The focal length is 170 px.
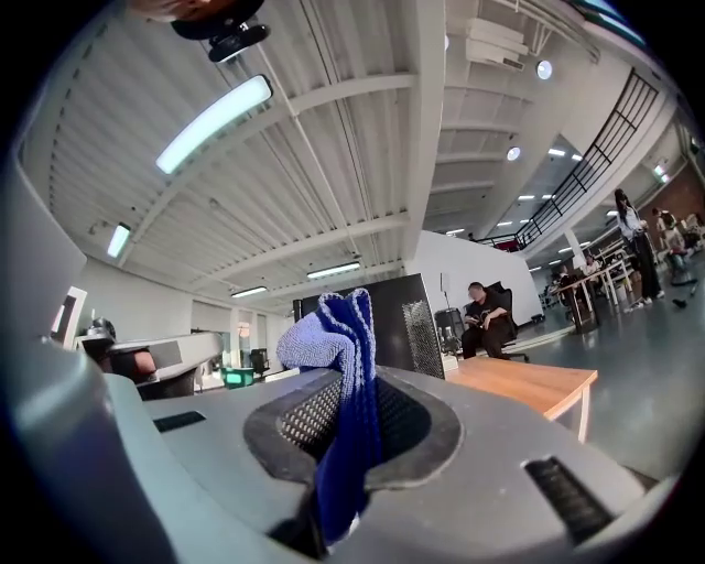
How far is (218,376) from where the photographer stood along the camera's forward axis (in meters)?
3.98

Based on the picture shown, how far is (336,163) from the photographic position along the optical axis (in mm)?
1650

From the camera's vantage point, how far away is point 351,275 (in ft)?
15.16

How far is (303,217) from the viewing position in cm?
238.6

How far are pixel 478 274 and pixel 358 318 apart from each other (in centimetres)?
480.2

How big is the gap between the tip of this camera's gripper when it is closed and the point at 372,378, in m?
0.02

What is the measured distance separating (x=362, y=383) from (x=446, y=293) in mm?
4018

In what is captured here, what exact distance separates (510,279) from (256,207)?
5999mm

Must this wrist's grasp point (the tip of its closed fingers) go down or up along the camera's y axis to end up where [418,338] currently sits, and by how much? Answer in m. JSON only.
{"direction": "down", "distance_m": 0.078}

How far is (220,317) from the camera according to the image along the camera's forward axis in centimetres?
441.2

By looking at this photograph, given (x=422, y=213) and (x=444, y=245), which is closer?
(x=422, y=213)

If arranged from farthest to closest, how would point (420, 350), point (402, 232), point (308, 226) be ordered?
point (402, 232) → point (308, 226) → point (420, 350)

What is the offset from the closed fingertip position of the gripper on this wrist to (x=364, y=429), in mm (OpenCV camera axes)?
(11, 30, -28)

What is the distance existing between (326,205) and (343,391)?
8.244 feet

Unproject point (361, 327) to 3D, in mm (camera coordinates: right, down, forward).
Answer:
(3, 27, 102)

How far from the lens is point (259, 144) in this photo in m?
1.22

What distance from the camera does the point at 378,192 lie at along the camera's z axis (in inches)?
85.03

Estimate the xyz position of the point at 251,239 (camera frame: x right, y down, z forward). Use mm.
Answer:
(-1860, -802, 2588)

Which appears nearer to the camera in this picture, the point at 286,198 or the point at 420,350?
the point at 420,350

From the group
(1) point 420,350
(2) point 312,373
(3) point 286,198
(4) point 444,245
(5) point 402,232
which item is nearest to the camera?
(2) point 312,373

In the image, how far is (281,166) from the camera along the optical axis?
1532mm

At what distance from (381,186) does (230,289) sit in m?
4.51

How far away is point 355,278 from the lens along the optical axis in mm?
4716

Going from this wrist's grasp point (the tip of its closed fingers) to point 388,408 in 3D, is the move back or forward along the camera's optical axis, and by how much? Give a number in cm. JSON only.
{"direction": "back", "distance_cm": 2.9}

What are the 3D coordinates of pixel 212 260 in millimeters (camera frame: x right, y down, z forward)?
(-3043, -515, 2815)

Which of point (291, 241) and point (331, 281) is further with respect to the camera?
point (331, 281)

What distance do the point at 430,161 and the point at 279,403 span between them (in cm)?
213.1
